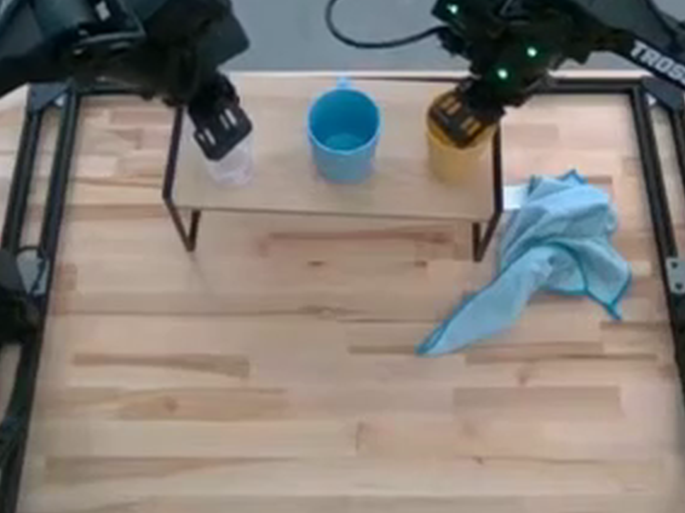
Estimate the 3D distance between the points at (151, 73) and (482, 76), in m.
0.344
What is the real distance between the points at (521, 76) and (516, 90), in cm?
3.3
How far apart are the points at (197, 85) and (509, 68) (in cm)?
31.0
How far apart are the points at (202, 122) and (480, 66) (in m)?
0.292
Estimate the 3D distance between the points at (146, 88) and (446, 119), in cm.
30.2
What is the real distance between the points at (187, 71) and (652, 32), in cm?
42.0
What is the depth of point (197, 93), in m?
0.768
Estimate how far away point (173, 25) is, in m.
0.661
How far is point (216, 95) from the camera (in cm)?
76.8
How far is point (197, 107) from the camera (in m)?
0.777
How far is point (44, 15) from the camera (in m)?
0.611
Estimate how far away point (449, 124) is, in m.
0.797
